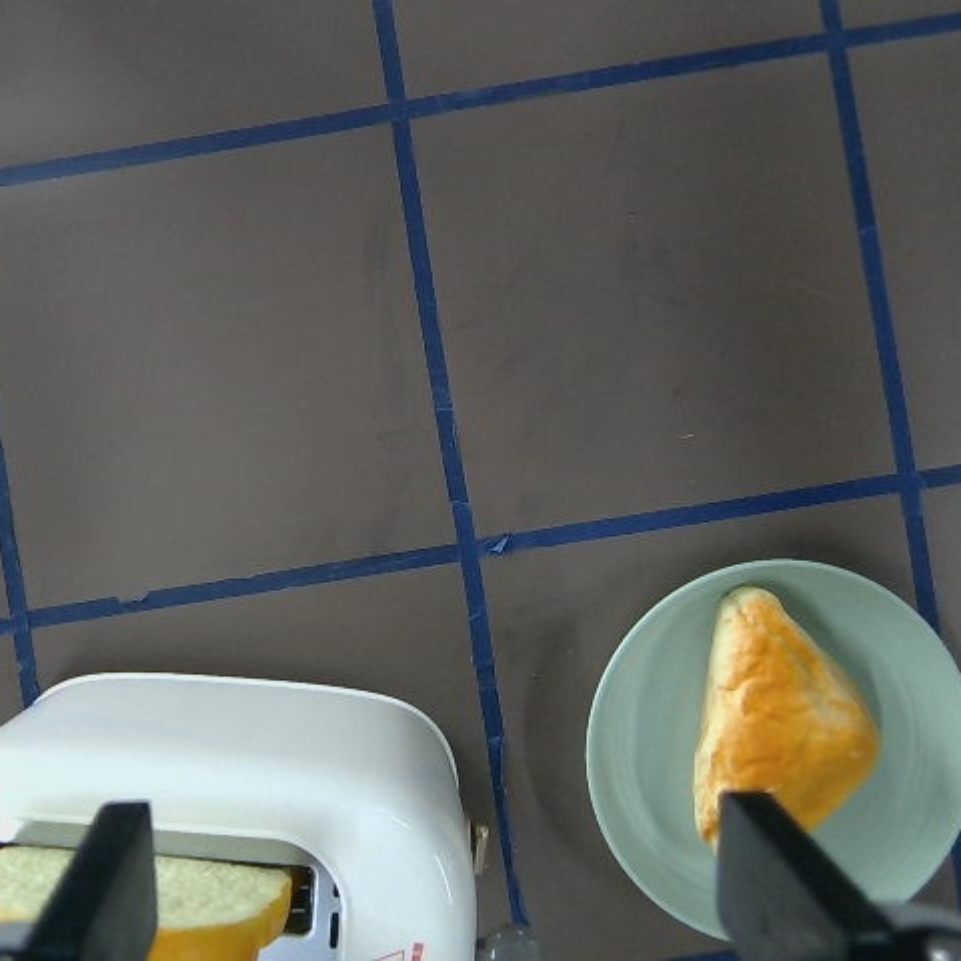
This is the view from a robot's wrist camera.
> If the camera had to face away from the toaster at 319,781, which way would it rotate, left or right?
right
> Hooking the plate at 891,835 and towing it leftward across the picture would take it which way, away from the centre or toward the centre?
toward the centre
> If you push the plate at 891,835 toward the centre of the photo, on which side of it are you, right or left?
right
